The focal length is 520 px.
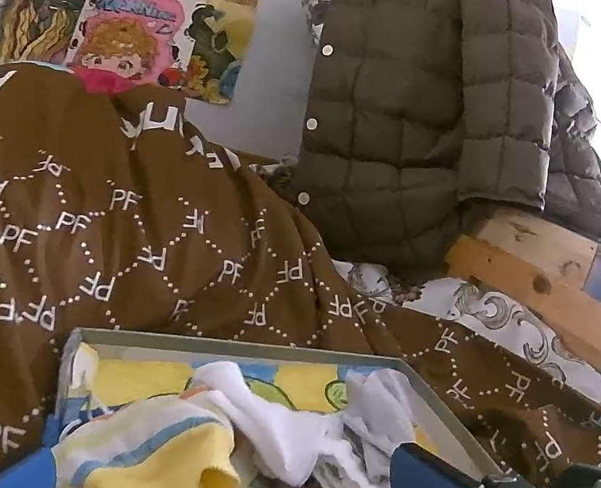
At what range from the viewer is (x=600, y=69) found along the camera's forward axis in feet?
5.304

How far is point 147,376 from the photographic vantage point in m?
0.452

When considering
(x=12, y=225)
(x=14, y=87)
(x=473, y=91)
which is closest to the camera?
(x=12, y=225)

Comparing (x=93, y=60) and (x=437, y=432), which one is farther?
(x=93, y=60)

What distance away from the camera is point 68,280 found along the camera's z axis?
1.496ft

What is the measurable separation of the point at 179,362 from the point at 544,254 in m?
0.542

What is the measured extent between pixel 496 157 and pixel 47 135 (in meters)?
0.596

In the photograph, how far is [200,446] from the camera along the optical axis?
0.263m

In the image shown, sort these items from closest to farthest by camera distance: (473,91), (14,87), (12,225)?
(12,225), (14,87), (473,91)

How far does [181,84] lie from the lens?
104.7cm

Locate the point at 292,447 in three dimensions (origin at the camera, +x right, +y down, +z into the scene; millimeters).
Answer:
(-3, 126, 308)

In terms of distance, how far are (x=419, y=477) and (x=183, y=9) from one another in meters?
1.081

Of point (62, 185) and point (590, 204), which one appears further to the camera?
point (590, 204)

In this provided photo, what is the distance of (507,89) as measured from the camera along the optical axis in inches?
28.34

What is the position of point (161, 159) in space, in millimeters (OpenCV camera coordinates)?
(-162, -103, 598)

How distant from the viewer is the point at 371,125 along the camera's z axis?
2.813ft

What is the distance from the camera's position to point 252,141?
3.852ft

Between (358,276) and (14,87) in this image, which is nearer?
(14,87)

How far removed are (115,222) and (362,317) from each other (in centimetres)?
30.7

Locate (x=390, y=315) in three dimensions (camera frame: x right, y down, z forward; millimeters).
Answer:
(117, 89, 657)

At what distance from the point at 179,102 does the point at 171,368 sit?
1.255ft

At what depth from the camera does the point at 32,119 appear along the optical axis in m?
0.552

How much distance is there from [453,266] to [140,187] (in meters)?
0.499
